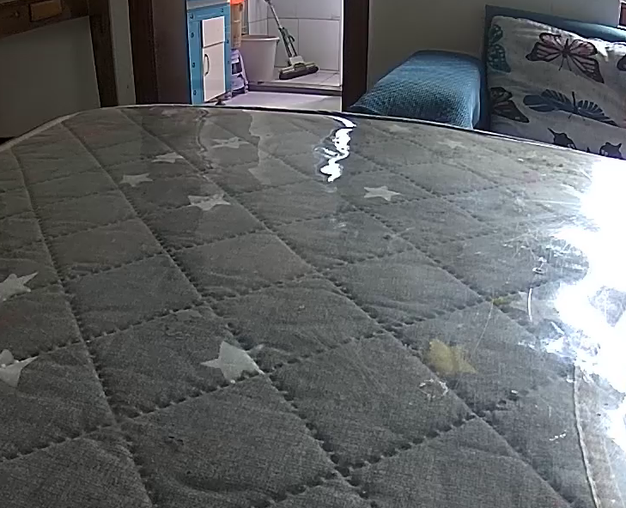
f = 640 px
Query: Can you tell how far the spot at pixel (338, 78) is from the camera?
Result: about 376.8 centimetres
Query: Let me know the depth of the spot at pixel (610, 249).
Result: about 32.6 centimetres
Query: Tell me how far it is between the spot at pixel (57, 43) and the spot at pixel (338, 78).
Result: about 192.8 centimetres
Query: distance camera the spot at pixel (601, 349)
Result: about 23.9 centimetres
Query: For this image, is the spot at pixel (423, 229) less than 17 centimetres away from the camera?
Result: no
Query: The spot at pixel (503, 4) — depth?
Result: about 178.7 centimetres
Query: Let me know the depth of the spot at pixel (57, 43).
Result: about 219.4 centimetres
